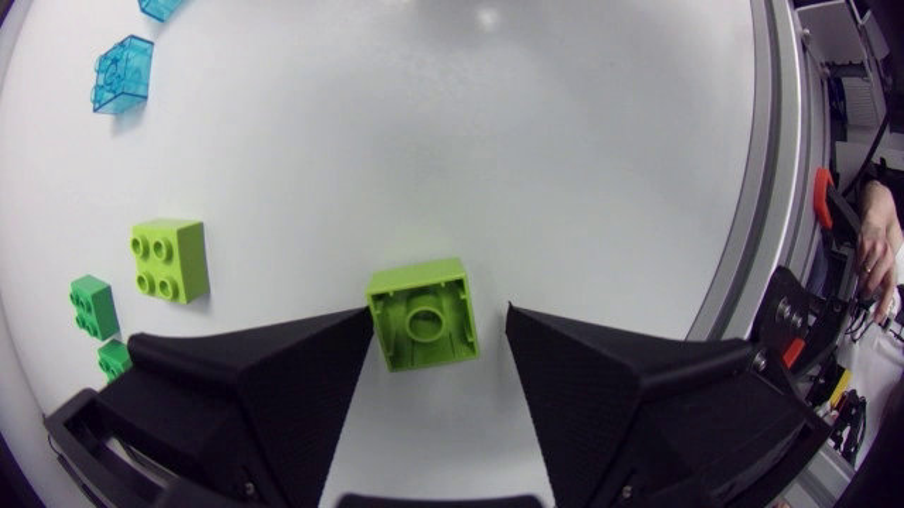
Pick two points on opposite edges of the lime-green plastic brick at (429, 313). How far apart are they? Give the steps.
True size: about 3.1 cm
Opposite edges: (374, 324), (470, 306)
Size in pixels = sqrt((470 - 374)^2 + (324 - 306)^2) = 98 px
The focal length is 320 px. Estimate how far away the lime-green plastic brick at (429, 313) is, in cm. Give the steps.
Depth = focal length * true size / size in pixels = 320 * 3.1 / 98 = 10.1 cm
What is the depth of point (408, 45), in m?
0.10
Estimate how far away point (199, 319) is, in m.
0.12
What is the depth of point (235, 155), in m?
0.11
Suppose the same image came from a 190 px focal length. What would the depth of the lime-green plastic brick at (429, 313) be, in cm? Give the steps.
Depth = focal length * true size / size in pixels = 190 * 3.1 / 98 = 6.0 cm
